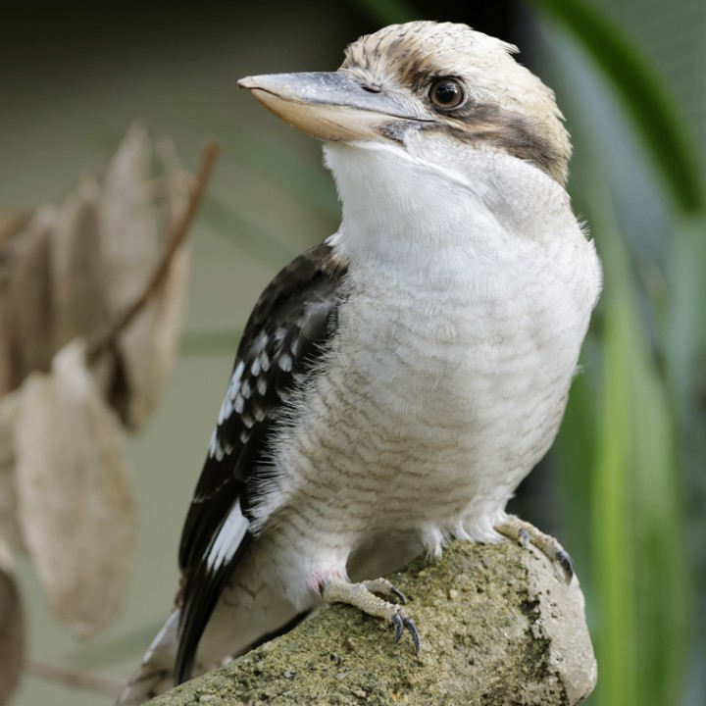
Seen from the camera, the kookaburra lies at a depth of 66.6 centimeters.
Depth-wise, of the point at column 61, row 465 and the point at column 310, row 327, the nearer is the point at column 310, row 327.
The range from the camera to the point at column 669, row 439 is 89.9 centimeters.
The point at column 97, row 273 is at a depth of 93.3 centimeters.
